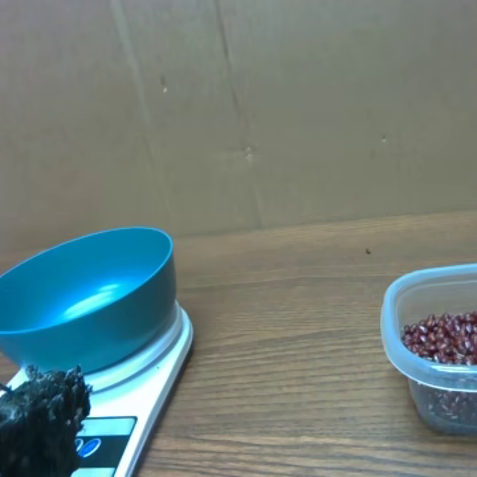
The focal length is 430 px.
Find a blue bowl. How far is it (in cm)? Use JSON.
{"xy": [102, 272], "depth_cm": 44.6}
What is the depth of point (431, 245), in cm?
52.2
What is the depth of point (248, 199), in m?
0.642
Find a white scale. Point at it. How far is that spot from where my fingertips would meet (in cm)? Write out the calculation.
Where the fingertips would meet: pixel (296, 394), depth ~ 9.5 cm
White scale: pixel (131, 384), depth ~ 34.8 cm
Ahead = object depth - fingertip depth = 34.8 - 9.5 = 25.3 cm
Right of the fingertips ~ -13.4 cm
Down from the fingertips ~ 8.6 cm
Total distance = sqrt(ahead**2 + right**2 + down**2) = sqrt(25.3**2 + (-13.4)**2 + 8.6**2) = 29.9 cm
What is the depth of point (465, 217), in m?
0.580
